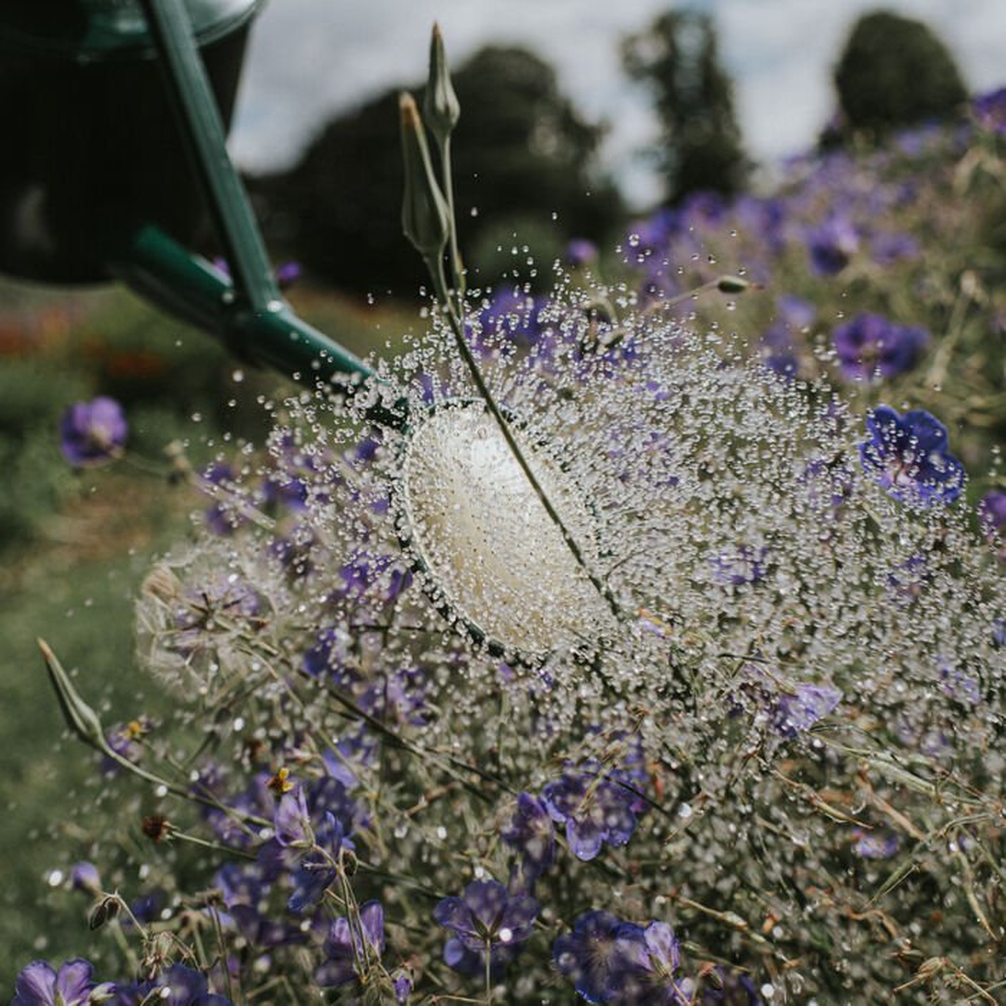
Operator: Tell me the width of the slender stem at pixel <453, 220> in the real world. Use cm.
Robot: Around 0.3 centimeters.
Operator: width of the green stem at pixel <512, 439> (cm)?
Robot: Around 0.3 centimeters.
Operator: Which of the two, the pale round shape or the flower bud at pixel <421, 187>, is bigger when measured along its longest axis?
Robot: The pale round shape.
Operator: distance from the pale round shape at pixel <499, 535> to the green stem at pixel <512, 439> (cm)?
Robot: Around 8.0 centimeters.
